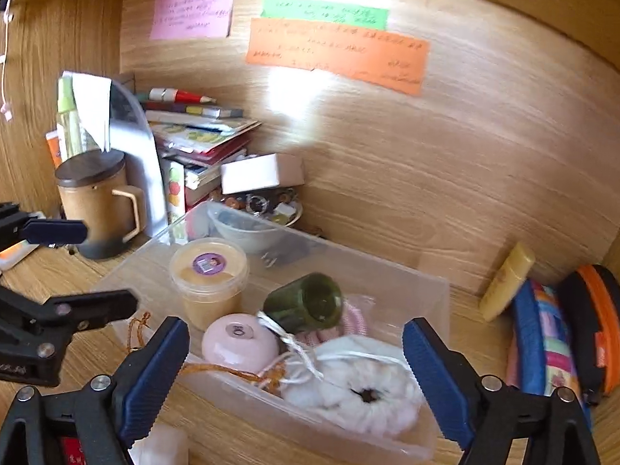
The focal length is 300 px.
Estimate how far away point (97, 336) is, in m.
0.229
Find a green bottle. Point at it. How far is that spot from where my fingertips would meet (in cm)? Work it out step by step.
Where the fingertips would meet: at (296, 325), depth ≈ 12.9 cm
Green bottle: at (305, 303), depth ≈ 19.5 cm
Ahead = object depth - fingertip depth = 19.5 - 12.9 = 6.6 cm
Right of the fingertips ≈ 0.6 cm
Down from the fingertips ≈ 0.4 cm
Distance = √(ahead² + right² + down²) = √(6.6² + 0.6² + 0.4²) = 6.6 cm
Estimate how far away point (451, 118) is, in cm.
25.8
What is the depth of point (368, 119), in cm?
29.8
